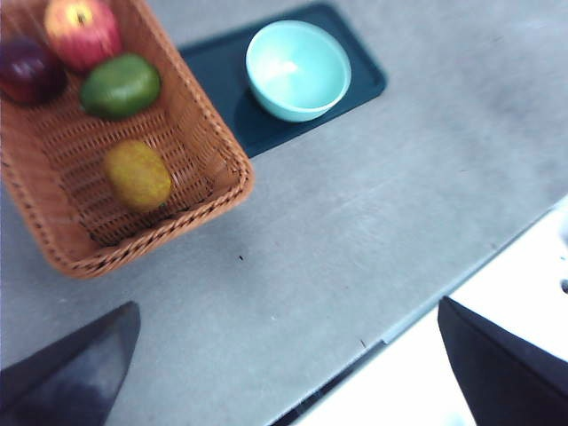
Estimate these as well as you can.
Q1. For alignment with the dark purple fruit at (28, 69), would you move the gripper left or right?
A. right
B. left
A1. B.

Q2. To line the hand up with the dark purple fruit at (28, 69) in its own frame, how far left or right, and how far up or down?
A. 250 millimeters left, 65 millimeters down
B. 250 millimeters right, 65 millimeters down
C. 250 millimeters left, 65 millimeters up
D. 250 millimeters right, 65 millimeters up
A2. C.

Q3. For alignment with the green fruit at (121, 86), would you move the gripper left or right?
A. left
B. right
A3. A.

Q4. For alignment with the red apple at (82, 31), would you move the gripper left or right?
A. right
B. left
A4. B.

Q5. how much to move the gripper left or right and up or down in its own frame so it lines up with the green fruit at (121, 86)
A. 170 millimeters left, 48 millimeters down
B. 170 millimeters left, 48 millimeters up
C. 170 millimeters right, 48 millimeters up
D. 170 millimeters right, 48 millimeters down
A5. B.

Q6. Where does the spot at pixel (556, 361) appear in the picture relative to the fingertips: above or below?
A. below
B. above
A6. A.

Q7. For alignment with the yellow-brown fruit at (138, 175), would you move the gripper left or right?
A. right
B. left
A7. B.

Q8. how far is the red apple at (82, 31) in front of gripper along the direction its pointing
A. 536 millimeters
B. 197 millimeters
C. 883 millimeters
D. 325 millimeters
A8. D.

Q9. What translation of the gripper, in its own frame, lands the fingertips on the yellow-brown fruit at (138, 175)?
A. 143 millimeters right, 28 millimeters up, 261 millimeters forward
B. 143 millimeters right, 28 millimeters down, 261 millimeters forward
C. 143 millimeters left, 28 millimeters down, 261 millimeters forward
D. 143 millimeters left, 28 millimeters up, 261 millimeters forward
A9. C.

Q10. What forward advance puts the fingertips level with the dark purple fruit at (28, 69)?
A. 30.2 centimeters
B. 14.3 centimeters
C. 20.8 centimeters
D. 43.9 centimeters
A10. A.

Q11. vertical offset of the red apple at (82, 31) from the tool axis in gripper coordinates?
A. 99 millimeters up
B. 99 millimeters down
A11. A.

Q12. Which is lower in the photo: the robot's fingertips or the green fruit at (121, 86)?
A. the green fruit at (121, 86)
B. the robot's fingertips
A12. B.

